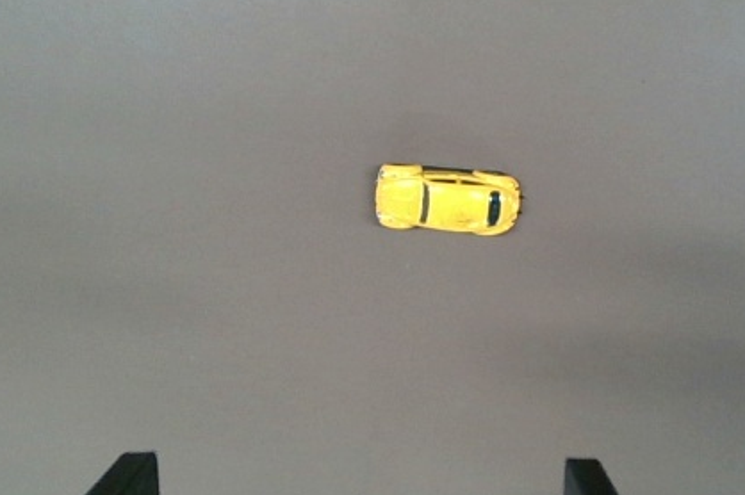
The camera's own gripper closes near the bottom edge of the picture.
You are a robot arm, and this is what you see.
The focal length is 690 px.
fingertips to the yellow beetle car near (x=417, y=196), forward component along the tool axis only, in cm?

33.9 cm along the approach axis.

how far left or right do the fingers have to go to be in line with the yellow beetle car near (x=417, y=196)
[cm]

For the yellow beetle car near (x=417, y=196): 1.8 cm to the right.

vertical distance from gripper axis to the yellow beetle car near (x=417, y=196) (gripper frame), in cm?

Roughly 3.9 cm up.

